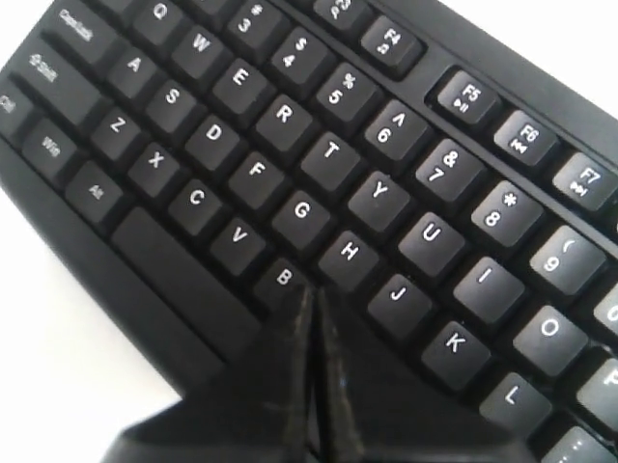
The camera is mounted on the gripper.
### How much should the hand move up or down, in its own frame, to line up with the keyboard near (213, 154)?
up: 3.8 centimeters

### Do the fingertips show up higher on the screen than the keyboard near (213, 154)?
no

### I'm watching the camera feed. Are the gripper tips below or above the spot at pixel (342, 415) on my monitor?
above

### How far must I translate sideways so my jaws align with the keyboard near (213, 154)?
left: 3.1 centimeters

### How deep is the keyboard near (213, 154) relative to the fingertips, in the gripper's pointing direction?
approximately 4.7 centimeters

